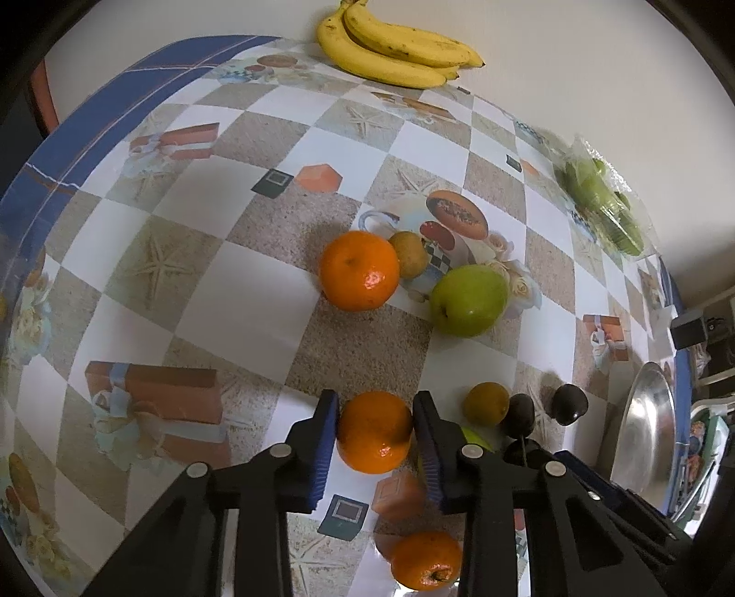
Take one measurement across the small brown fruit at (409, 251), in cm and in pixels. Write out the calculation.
Actual size ≈ 2.6 cm
Edge pixels: (403, 231), (418, 276)
Size in the image = √((418 − 403)² + (276 − 231)²) = 47 px
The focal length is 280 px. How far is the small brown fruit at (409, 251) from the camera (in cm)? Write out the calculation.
Distance from the camera = focal length × actual size ÷ size in the image = 280 × 2.6 ÷ 47 = 15.5 cm
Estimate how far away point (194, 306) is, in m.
0.130
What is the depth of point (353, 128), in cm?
19.5
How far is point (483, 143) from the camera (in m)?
0.239
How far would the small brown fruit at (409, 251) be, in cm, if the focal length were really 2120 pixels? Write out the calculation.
Distance from the camera = focal length × actual size ÷ size in the image = 2120 × 2.6 ÷ 47 = 117.3 cm
